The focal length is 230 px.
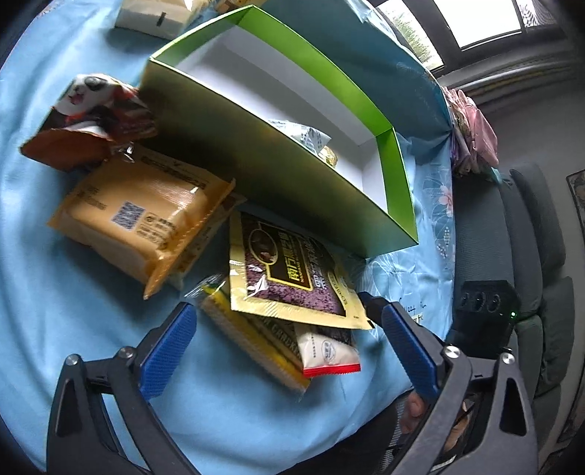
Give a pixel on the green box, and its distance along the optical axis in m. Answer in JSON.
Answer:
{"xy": [277, 172], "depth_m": 0.143}

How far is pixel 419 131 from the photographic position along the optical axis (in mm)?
552

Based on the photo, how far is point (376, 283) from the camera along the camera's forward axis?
26.6cm

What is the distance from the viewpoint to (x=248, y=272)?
0.410 ft

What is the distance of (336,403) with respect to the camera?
0.551 feet

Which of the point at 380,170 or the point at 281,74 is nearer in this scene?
the point at 281,74

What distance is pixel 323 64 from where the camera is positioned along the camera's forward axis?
22.3cm

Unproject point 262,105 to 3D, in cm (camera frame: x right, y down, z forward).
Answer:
(-3.3, -14.6, 21.9)

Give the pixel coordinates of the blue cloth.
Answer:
(51,313)

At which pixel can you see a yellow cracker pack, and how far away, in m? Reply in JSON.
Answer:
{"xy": [255, 339], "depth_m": 0.131}

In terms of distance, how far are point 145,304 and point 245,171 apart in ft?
0.344

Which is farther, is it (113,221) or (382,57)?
(382,57)

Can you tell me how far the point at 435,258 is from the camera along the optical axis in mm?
565

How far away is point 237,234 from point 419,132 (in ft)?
2.173

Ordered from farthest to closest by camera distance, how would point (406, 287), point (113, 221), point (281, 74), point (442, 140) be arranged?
1. point (442, 140)
2. point (406, 287)
3. point (281, 74)
4. point (113, 221)

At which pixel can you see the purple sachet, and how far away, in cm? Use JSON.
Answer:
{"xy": [292, 276], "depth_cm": 14.3}

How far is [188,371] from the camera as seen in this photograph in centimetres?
10.9

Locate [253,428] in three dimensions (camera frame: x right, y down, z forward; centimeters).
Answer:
(-2.8, 13.5, 11.7)

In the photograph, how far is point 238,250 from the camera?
13.5cm

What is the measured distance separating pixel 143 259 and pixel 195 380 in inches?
3.18

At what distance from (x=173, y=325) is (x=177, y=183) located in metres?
0.070

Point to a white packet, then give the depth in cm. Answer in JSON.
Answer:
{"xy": [329, 355], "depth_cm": 13.7}
